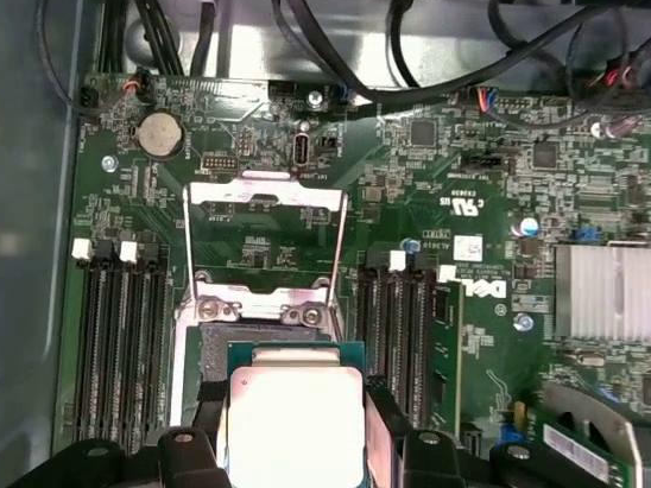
the coin battery real width:
2.2 cm
farther from lens, the board or the cpu:
The board
camera-to-coin battery distance:
21.6 cm
